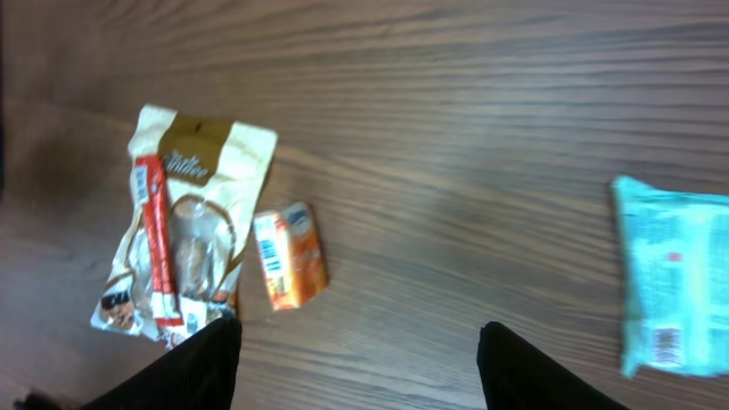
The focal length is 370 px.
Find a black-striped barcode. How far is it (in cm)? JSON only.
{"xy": [666, 336], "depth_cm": 22.2}
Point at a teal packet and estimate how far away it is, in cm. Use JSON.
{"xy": [672, 222], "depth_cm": 21.1}
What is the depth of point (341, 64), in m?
0.30
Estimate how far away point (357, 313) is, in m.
0.31
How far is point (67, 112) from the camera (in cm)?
40.2
